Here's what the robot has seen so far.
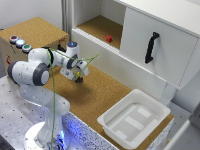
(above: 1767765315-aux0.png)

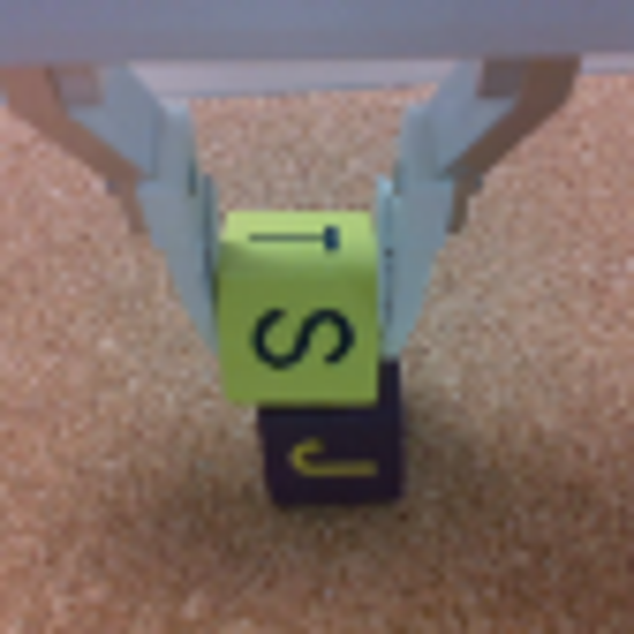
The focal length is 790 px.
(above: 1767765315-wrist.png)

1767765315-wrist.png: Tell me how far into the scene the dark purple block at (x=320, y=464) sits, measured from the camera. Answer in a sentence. I'd say 199 millimeters.
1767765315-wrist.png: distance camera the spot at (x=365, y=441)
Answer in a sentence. Its depth is about 197 millimeters.
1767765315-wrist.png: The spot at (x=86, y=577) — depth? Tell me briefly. Maybe 204 millimeters.
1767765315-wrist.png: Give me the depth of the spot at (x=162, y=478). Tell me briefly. Estimated at 223 millimeters.
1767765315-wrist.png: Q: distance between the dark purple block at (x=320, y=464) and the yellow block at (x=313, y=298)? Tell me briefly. Approximately 46 millimeters.
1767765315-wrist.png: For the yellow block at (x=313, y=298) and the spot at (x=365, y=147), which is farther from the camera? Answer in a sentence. My answer is the spot at (x=365, y=147).
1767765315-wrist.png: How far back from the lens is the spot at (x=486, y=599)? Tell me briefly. Roughly 192 millimeters.
